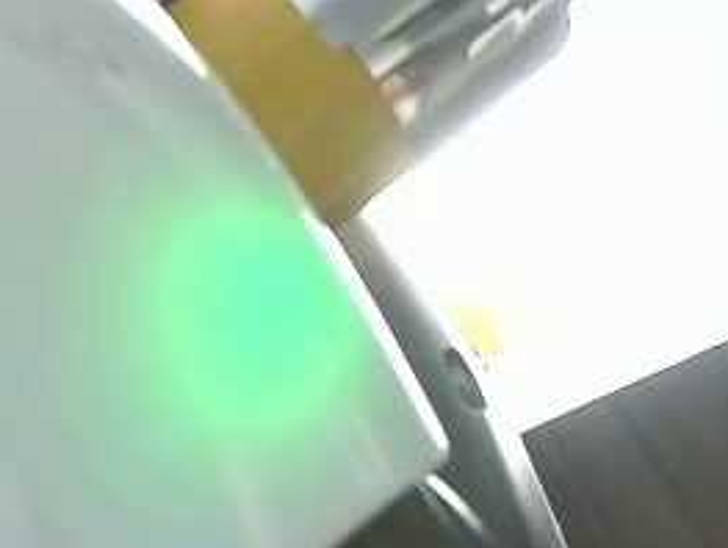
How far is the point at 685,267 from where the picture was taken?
2.101 ft

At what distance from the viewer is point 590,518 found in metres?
2.178

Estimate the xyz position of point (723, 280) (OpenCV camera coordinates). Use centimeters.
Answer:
(26.0, 0.5, 66.0)

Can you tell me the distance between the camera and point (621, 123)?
1.781 feet

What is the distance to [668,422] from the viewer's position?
2171 mm

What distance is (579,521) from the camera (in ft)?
7.156

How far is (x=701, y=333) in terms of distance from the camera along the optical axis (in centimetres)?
69.5

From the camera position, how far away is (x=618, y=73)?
51.7 centimetres

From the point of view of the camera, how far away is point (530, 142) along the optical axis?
53.6 cm

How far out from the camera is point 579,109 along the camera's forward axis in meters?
0.529
